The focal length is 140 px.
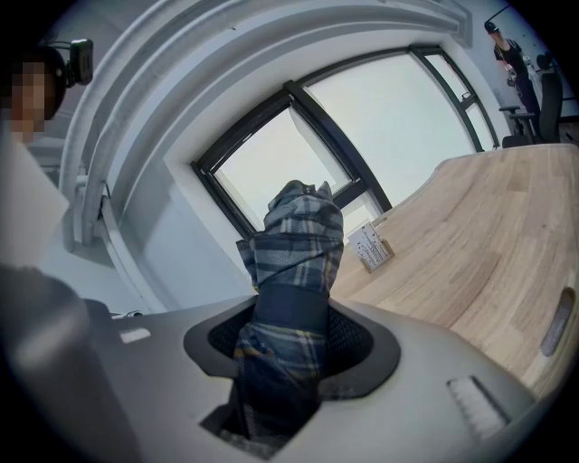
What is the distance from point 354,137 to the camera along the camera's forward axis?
0.780 meters

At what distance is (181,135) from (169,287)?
106.1 centimetres

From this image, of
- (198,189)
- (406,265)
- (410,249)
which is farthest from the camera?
(198,189)

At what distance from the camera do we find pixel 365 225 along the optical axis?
1.295 ft

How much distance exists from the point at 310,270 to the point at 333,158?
38.21 inches

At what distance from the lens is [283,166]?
90.8 centimetres

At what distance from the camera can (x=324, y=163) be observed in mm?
882

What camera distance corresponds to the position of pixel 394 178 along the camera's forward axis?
800 mm

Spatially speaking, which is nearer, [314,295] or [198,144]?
[314,295]

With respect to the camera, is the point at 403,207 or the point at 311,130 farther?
the point at 311,130

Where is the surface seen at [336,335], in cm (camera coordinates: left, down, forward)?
(-3.2, 7.6, 7.9)

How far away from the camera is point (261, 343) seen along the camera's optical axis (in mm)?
71

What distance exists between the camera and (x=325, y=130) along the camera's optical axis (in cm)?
76.0

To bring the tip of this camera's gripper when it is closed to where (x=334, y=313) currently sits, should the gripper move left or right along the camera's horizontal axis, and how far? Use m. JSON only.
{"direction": "right", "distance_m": 0.037}

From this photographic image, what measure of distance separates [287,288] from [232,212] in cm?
93.9

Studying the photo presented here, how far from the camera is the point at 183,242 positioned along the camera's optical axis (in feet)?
2.281

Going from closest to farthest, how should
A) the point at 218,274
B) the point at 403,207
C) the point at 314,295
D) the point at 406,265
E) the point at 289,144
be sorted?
1. the point at 314,295
2. the point at 406,265
3. the point at 403,207
4. the point at 218,274
5. the point at 289,144

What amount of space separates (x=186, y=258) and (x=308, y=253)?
920 millimetres

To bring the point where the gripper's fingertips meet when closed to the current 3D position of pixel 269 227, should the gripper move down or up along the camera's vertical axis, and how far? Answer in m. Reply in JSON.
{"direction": "up", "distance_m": 0.054}

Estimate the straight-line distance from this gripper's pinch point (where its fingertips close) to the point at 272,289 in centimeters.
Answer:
2.3

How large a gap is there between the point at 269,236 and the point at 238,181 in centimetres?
100.6

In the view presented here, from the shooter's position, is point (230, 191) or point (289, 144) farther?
point (230, 191)

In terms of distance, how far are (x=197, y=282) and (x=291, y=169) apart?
982 mm

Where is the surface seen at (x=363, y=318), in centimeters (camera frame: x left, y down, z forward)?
(-4.2, 5.2, 6.5)

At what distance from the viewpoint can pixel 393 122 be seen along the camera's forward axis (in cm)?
71.7

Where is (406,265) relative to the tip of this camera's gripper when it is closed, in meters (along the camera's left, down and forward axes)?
(-0.325, 0.048, 0.197)

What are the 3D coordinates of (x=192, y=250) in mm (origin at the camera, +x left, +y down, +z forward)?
(583, 130, 696)
